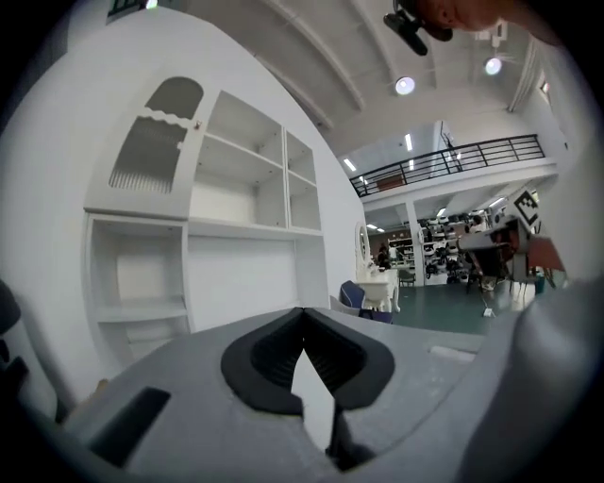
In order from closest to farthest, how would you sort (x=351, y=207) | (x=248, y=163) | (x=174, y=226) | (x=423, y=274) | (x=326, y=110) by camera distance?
(x=174, y=226), (x=248, y=163), (x=351, y=207), (x=423, y=274), (x=326, y=110)

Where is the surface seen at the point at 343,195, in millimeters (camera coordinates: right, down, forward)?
(613, -612, 1921)

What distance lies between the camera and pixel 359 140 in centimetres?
444.2

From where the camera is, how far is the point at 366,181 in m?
4.507

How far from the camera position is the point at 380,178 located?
4.230 meters

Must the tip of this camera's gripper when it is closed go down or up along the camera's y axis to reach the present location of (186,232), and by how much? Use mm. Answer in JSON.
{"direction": "up", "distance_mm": 71}

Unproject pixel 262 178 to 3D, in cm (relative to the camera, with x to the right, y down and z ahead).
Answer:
(-20.8, -33.0, 73.2)

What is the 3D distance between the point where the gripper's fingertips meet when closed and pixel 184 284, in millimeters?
386

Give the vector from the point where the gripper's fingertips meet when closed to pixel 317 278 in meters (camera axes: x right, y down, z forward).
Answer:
(0.098, 0.200, 0.763)

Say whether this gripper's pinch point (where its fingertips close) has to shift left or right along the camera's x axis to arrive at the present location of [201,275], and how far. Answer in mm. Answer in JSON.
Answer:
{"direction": "left", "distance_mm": 439}

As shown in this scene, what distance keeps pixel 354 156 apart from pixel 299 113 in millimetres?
4837

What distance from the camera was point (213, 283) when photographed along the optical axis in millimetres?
568

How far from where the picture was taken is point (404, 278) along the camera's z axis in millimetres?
3642

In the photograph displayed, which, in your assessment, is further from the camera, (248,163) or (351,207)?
(351,207)

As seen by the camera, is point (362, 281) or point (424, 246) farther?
point (424, 246)

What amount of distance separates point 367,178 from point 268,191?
478.0 centimetres

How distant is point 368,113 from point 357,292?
5859 millimetres

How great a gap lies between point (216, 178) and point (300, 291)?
2.819 ft

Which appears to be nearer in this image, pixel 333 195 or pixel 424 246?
pixel 333 195

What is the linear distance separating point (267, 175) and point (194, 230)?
0.453 m

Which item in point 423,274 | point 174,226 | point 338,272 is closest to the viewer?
point 174,226

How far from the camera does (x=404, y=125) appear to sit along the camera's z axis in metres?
3.395

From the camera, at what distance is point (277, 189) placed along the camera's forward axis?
2.245 ft

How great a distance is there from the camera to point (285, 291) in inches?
34.75

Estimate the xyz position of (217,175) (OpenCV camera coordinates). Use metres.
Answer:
(-0.422, -0.319, 0.626)

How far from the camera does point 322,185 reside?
146.9 cm

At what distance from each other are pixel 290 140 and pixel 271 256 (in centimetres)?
75.5
